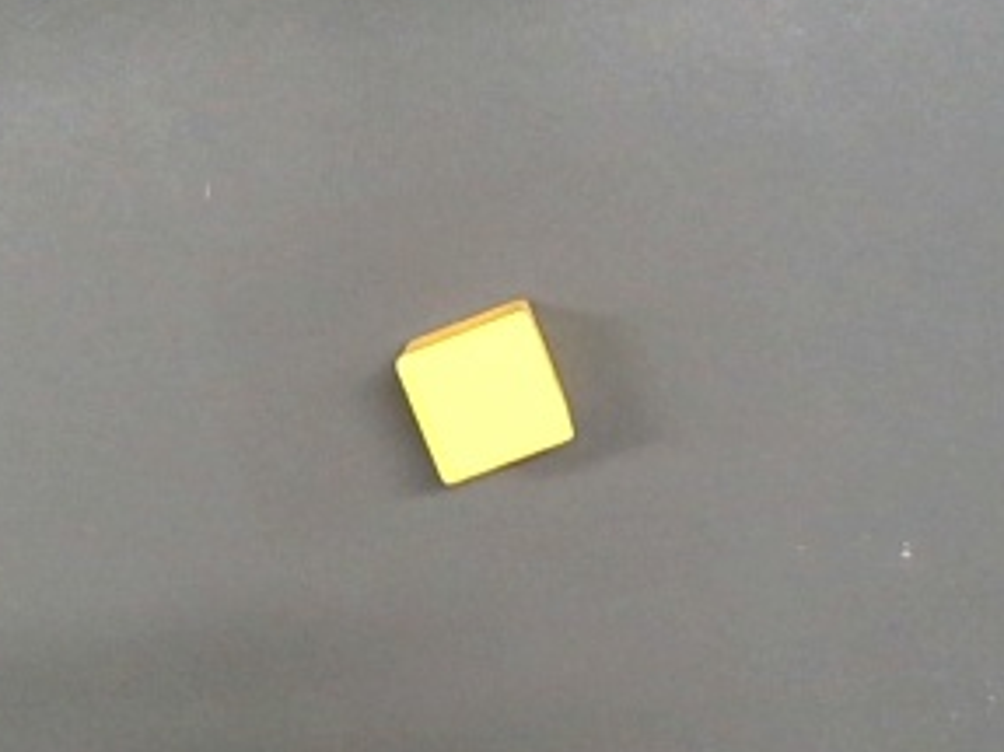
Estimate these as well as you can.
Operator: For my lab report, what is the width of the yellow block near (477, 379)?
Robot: Around 0.051m across.
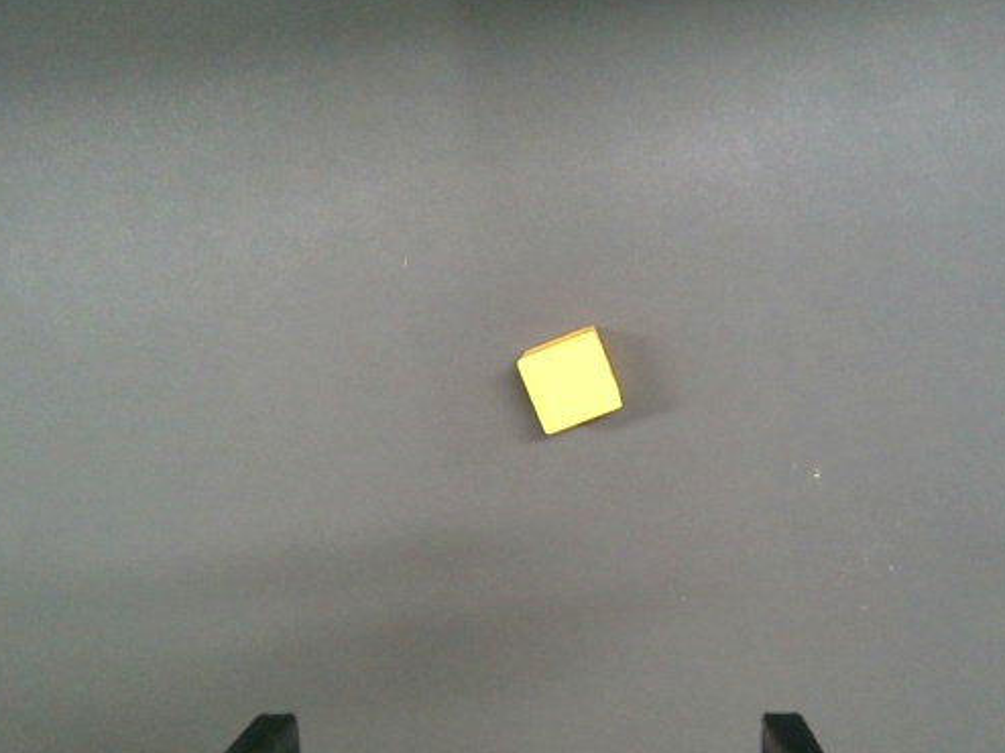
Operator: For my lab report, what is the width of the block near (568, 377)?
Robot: Around 0.052m across.
